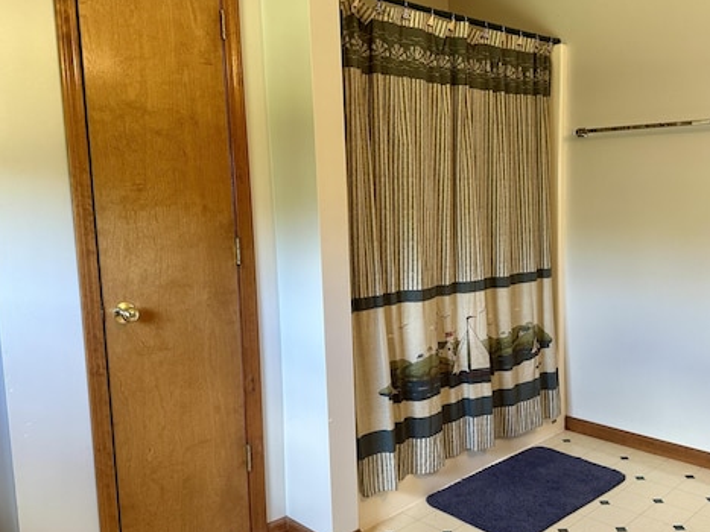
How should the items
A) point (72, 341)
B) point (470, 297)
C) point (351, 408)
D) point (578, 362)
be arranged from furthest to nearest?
point (578, 362) > point (470, 297) > point (351, 408) > point (72, 341)

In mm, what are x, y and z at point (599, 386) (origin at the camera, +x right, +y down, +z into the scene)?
(1230, 607, 3215)

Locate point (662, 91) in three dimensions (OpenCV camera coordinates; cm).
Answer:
(137, -78, 282)

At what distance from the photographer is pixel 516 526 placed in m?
2.48

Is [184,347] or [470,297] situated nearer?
[184,347]

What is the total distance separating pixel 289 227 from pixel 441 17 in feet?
3.50

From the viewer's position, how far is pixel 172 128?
2119 mm

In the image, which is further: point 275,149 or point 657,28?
point 657,28

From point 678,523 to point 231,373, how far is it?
5.83 ft

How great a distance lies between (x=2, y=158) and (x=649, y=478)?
2737 mm

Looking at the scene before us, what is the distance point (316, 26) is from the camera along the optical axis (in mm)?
2138

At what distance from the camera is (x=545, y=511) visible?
2579mm

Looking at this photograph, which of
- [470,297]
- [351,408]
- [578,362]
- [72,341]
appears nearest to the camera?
[72,341]

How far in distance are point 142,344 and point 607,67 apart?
7.81 feet

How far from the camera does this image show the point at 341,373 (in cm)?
229

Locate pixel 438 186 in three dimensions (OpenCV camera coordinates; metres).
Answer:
(0.34, -0.33, 2.66)

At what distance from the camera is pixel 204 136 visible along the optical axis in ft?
7.18

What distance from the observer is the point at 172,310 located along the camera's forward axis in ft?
7.14

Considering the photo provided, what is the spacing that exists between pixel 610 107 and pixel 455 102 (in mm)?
869

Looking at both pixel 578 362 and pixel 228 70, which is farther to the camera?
pixel 578 362

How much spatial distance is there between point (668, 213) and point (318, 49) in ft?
5.75

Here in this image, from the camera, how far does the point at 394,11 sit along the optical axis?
2.42 meters

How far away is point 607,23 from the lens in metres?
2.98
